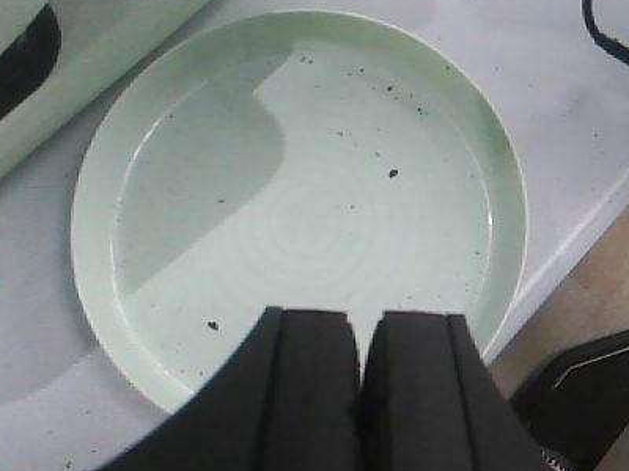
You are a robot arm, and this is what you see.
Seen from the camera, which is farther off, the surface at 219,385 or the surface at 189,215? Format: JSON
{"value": "surface at 189,215"}

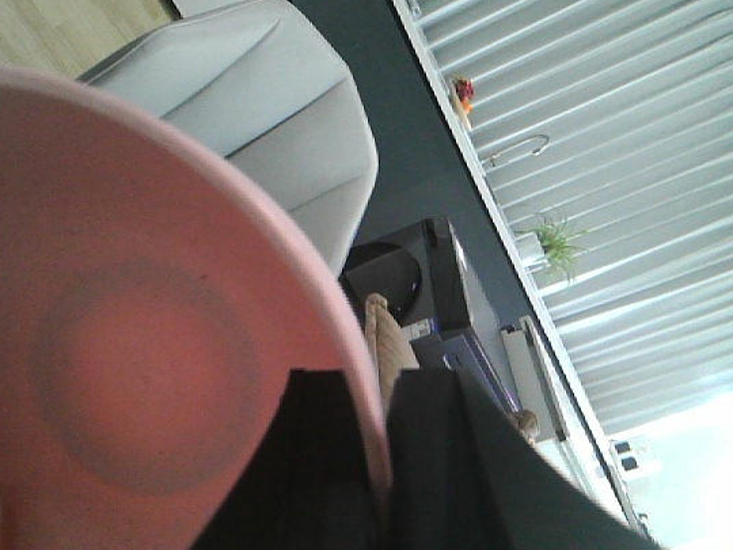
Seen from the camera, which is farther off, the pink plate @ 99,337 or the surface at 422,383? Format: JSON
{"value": "pink plate @ 99,337"}

